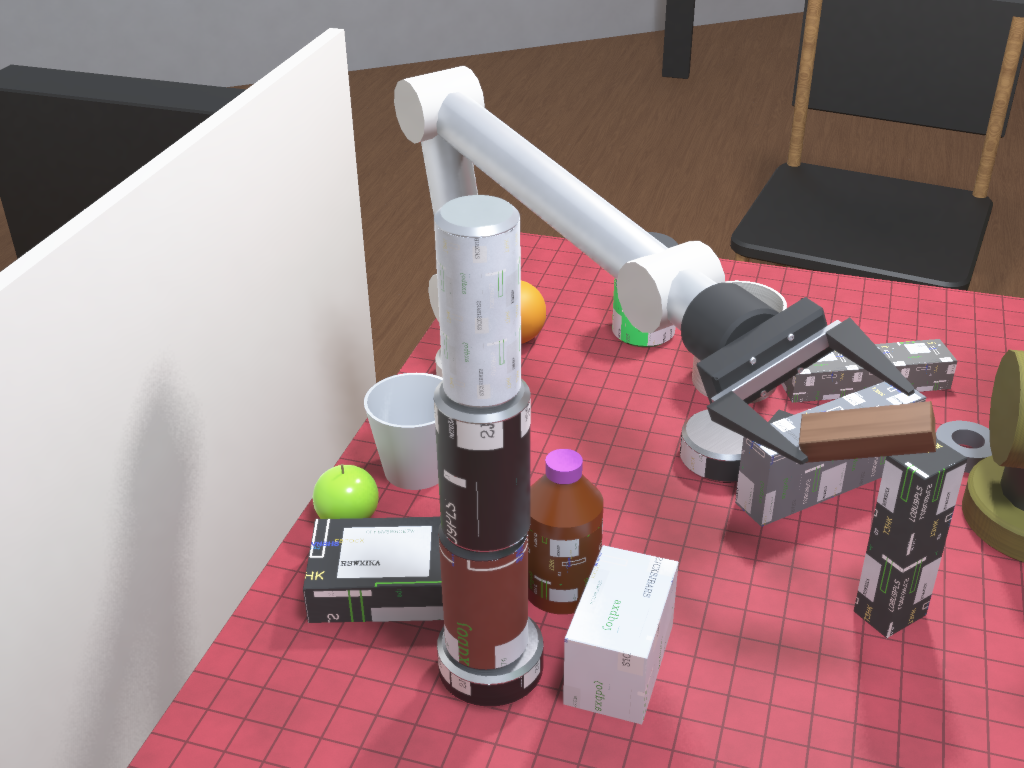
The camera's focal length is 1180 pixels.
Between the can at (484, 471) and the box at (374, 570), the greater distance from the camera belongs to the box.
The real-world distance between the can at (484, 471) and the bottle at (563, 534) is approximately 0.2 m.
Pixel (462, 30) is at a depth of 4.4 m.
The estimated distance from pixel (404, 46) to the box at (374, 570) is 3.7 m.
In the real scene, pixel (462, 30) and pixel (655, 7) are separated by 0.8 m, point to point.
